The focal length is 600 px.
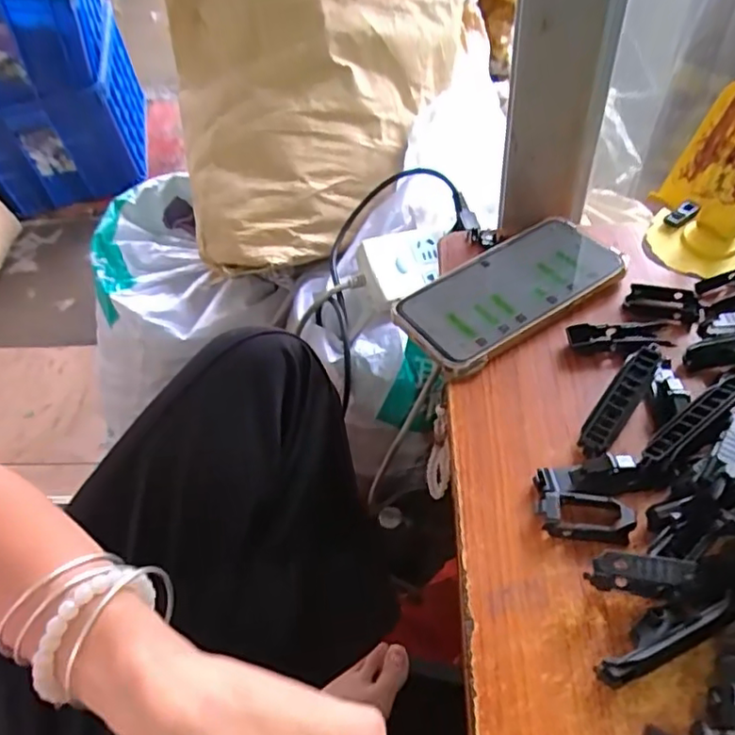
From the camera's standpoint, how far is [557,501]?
33.0cm

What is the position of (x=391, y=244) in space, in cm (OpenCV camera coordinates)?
(2.5, -12.6, 62.0)

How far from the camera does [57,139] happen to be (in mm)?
1522

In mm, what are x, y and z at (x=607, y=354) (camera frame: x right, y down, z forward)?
(161, -9, 406)

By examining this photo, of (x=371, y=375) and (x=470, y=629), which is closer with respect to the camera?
(x=470, y=629)

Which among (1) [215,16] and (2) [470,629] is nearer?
(2) [470,629]

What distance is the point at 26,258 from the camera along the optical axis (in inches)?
60.36

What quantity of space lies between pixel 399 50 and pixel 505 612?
58.0 centimetres

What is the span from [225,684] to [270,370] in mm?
211

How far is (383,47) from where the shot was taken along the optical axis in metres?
0.647

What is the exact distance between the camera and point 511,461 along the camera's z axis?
0.363 m

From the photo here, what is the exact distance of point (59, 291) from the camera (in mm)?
1458

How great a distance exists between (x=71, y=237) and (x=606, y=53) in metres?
1.510

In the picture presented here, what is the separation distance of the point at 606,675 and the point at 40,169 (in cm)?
176.2

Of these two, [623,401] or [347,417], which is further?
[347,417]

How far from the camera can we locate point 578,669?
11.25 inches

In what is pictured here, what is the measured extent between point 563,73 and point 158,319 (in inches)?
18.90

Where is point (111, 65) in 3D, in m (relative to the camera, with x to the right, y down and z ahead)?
(-0.692, -0.816, 1.632)

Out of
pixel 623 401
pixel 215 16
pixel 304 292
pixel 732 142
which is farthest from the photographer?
pixel 215 16

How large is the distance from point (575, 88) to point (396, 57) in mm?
274

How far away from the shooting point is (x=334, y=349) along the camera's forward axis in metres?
0.621

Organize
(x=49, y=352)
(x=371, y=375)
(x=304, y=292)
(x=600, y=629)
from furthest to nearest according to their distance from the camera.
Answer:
(x=49, y=352) > (x=304, y=292) > (x=371, y=375) > (x=600, y=629)

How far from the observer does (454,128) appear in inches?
28.28
